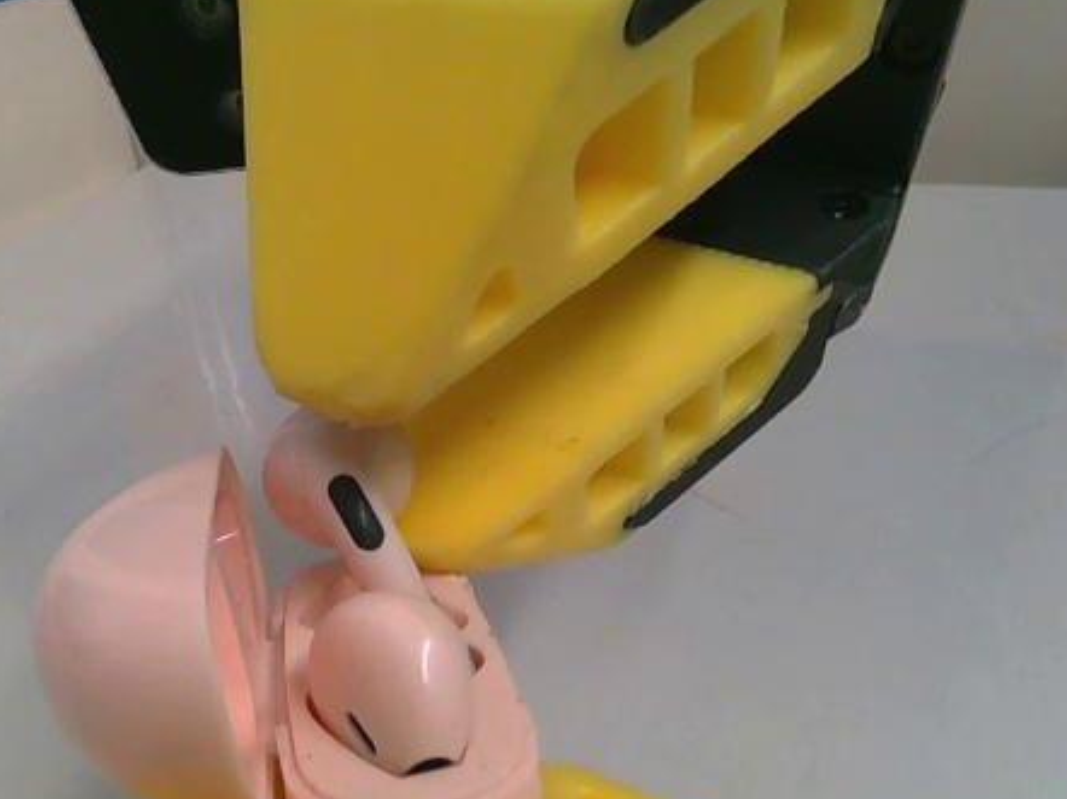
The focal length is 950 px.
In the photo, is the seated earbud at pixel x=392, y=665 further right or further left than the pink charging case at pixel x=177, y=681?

right

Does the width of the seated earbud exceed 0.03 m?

no

